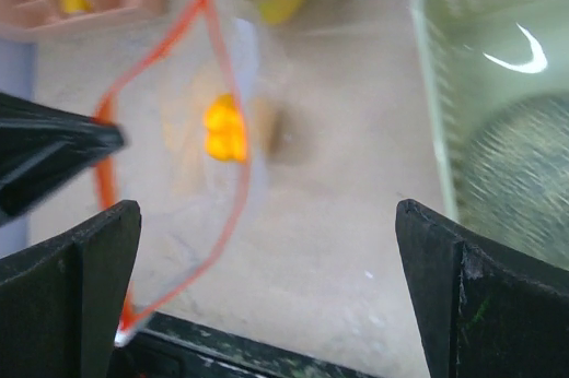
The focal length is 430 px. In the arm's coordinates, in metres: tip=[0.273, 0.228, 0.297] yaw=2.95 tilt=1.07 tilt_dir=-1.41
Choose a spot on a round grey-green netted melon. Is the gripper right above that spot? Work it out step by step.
Round grey-green netted melon: at (537, 191)
Spot straight below the gripper: (436, 199)
Offset right in the picture ≈ 0.079 m
Offset up in the picture ≈ 0.006 m
Picture right, in the arm's axes = (cos(yaw), sin(yaw)) = (cos(2.95), sin(2.95)) = (-0.982, 0.190)
Picture up, in the arm's axes = (-sin(yaw), cos(yaw)) = (-0.190, -0.982)
Move = offset right × picture right + offset up × picture up = 0.079 × (-0.982, 0.190) + 0.006 × (-0.190, -0.982) = (-0.079, 0.009) m
Target = tip + move = (0.273, 0.228) + (-0.079, 0.009) = (0.194, 0.237) m
Distance to move = √((-0.079)² + 0.009²) = 0.080 m
Lined up (within 0.02 m)? 0.080 ≥ 0.02, so no
